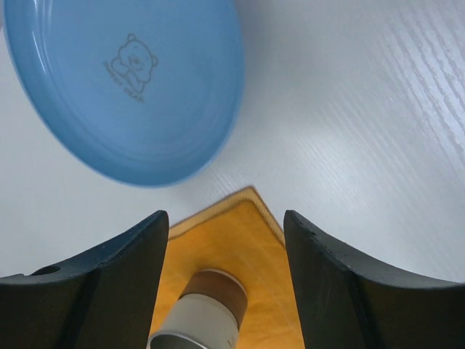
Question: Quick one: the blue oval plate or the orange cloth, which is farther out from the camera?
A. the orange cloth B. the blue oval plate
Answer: A. the orange cloth

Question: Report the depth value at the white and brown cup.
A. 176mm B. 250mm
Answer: B. 250mm

